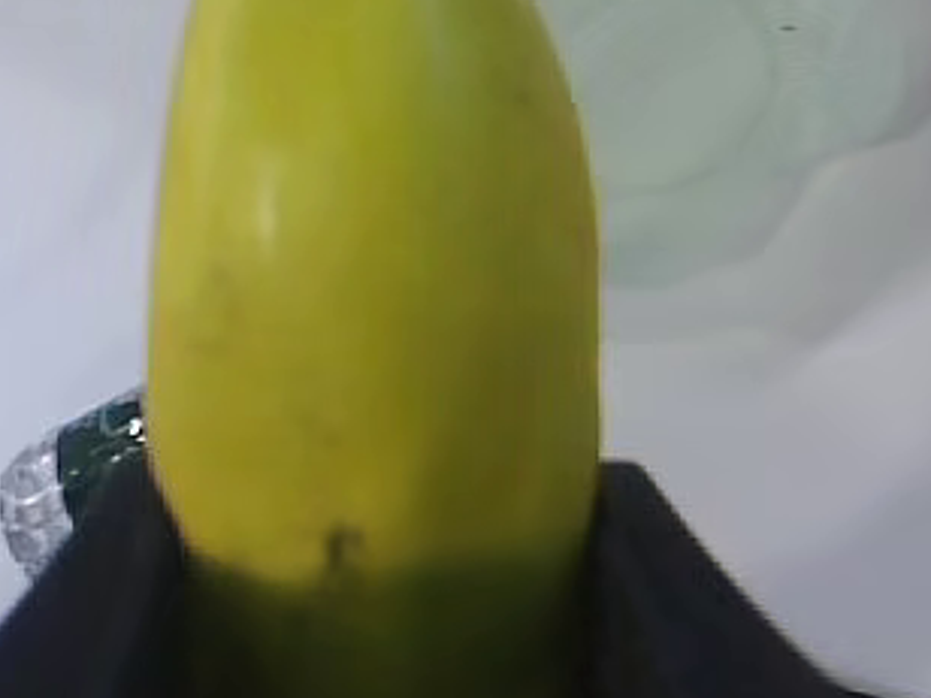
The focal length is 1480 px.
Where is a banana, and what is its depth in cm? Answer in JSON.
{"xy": [373, 291], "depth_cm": 8.9}
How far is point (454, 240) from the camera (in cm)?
9.0
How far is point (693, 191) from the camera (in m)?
0.506
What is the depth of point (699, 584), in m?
0.094
